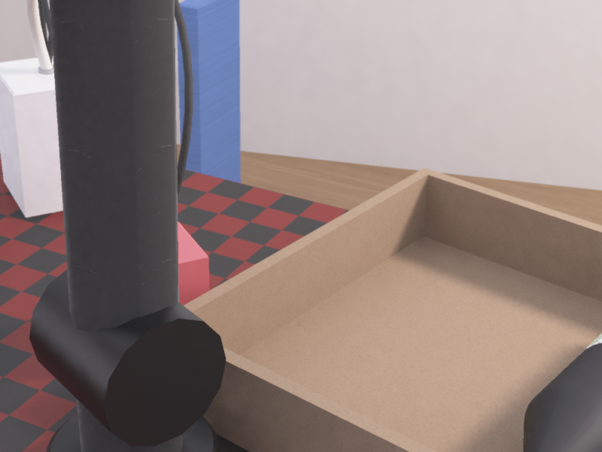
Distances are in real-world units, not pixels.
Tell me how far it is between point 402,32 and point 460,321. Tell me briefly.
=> About 229.3 centimeters apart.
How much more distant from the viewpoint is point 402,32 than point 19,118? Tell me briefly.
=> The gap is 207.6 centimeters.
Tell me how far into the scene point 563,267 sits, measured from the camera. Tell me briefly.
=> Maybe 111.1 centimeters.
